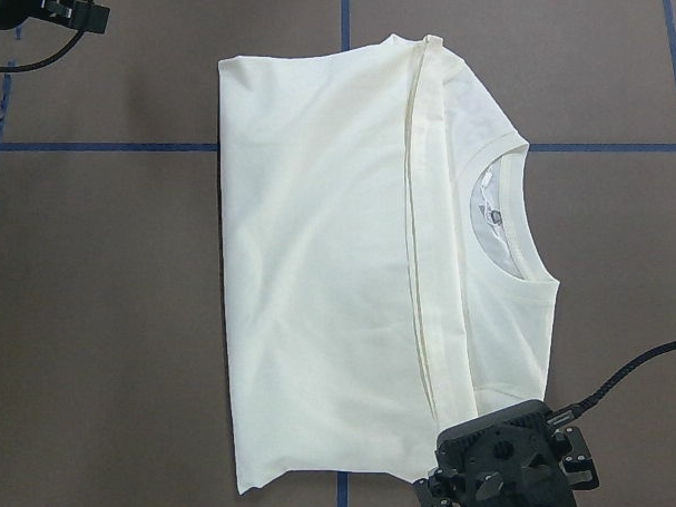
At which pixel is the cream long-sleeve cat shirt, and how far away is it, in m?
(390, 295), 0.826 m
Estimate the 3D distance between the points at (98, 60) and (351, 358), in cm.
47.5
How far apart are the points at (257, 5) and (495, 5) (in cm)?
29.6
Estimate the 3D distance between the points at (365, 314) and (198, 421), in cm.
20.2
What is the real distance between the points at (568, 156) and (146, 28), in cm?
53.0
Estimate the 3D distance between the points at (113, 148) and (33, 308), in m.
0.200
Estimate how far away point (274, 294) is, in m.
0.818
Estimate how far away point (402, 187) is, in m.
0.877
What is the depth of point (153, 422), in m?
0.789
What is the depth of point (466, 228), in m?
0.856
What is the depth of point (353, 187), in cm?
86.6
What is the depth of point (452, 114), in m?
0.908
